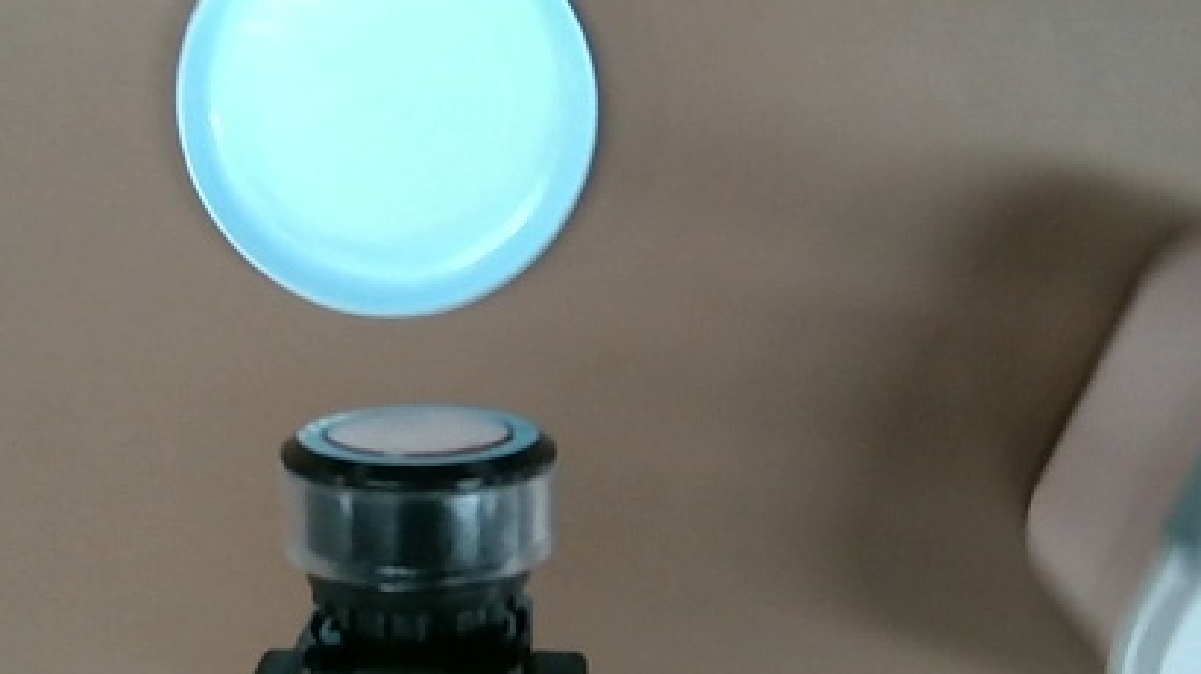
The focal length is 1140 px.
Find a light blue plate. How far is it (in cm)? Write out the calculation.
Location: (385, 106)
Endpoints: (177, 104), (596, 104)
Size in the image = 596 − 177 = 419 px
Actual size ≈ 18.6 cm
Depth = focal length × actual size / size in the image = 1140 × 18.6 / 419 = 50.6 cm
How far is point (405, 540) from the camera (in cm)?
13.5
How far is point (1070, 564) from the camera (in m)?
0.522
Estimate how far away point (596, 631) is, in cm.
59.6
